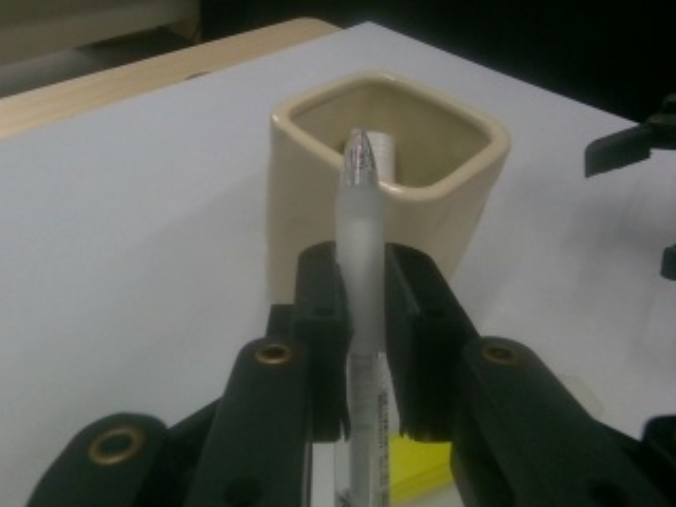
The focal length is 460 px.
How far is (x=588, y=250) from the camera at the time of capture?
1.050 ft

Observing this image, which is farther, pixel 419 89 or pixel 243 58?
pixel 243 58

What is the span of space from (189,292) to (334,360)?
18.4 cm

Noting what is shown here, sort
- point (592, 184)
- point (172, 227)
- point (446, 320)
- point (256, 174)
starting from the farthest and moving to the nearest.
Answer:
point (592, 184) → point (256, 174) → point (172, 227) → point (446, 320)

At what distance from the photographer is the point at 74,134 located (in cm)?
33.0

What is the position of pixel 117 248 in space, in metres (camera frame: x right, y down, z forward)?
(-0.127, -0.003, 0.256)

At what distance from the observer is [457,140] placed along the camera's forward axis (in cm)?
21.1

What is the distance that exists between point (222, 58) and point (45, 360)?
16.37 inches

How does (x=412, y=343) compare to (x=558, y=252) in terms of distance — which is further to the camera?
(x=558, y=252)

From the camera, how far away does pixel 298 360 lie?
6.8 cm

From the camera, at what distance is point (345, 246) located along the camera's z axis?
0.092 metres

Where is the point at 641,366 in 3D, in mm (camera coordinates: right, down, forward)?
(163, 61, 254)

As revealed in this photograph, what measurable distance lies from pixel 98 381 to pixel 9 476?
46 millimetres

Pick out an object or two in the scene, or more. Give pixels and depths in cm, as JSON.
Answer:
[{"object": "slim frosted white pen", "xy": [360, 208], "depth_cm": 9.1}, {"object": "beige square cup", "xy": [429, 218], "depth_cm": 16.0}]

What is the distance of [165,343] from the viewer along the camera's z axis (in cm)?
21.8

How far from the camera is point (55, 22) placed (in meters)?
1.294

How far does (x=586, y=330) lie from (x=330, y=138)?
0.599 feet

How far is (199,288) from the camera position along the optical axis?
24.5cm
